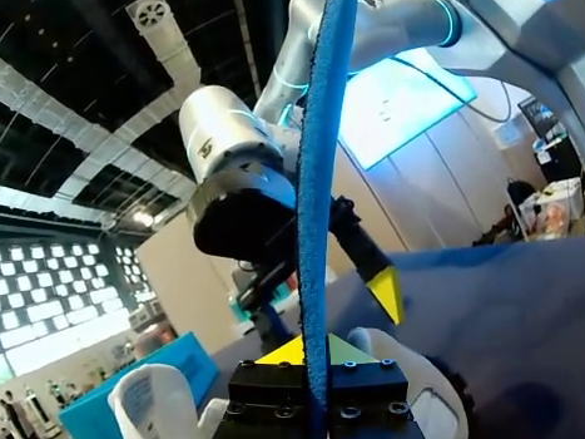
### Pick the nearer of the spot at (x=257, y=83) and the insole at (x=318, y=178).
The insole at (x=318, y=178)

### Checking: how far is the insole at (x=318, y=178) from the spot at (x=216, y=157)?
21.2 centimeters

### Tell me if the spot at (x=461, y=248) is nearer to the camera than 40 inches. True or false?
True

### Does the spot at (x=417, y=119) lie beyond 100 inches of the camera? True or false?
False

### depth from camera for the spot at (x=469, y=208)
210.3 centimeters

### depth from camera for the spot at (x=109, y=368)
417.5 centimeters

